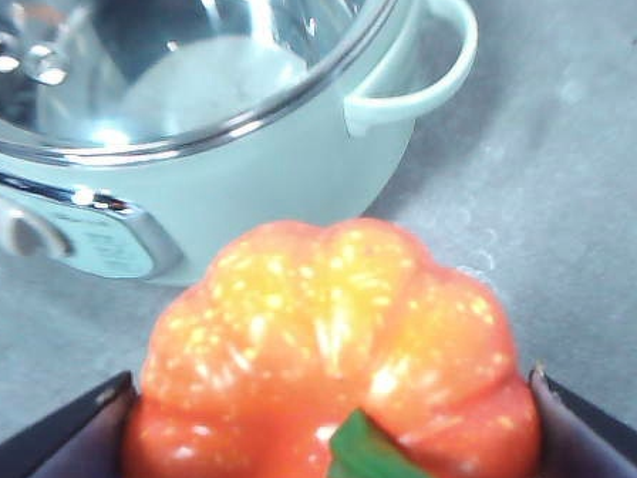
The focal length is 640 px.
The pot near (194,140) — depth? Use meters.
~0.24 m
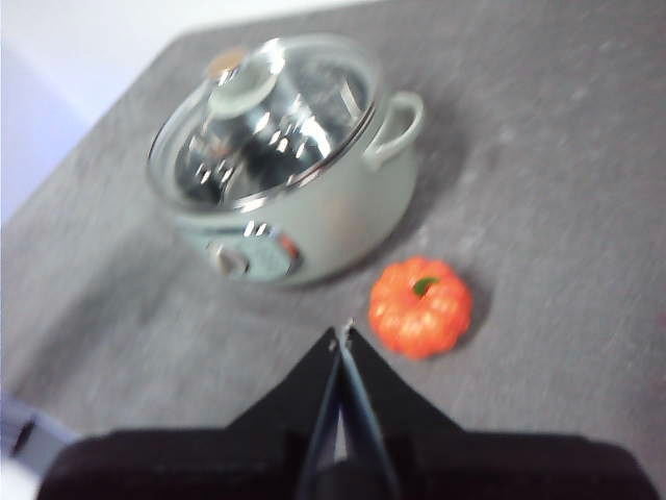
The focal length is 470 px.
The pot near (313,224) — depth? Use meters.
~0.39 m
